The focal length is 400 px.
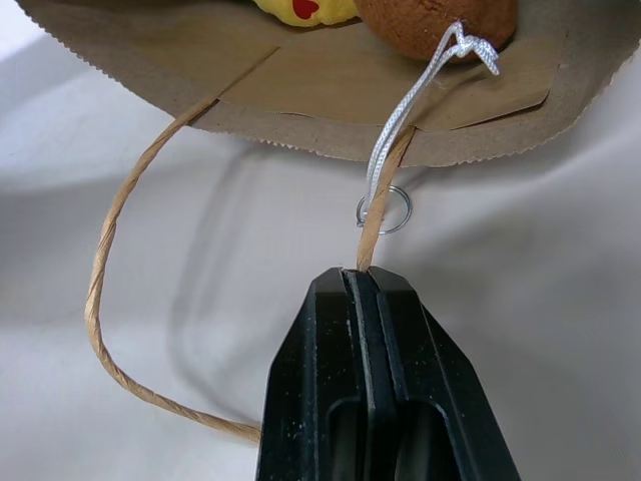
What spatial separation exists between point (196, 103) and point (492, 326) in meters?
0.124

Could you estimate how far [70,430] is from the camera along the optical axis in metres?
0.126

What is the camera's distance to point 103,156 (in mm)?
193

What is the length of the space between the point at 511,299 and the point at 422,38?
3.36 inches

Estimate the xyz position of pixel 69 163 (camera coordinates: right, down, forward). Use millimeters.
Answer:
(-126, -39, 202)

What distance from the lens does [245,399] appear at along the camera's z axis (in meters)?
0.115

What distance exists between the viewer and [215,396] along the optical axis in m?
0.118

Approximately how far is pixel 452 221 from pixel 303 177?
0.056 metres

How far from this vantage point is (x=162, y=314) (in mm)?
139

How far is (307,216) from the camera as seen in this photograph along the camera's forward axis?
0.140 meters

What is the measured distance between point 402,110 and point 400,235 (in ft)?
0.128

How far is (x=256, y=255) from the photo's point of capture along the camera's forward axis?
14.1 cm

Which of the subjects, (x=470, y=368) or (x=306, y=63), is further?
(x=306, y=63)

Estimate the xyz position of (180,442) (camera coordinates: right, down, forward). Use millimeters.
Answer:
(-39, 59, 114)

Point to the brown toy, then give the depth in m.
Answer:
(431, 21), 0.121 m

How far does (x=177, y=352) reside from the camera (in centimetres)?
13.0

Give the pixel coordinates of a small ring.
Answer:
[384, 211]

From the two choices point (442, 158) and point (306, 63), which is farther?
point (306, 63)
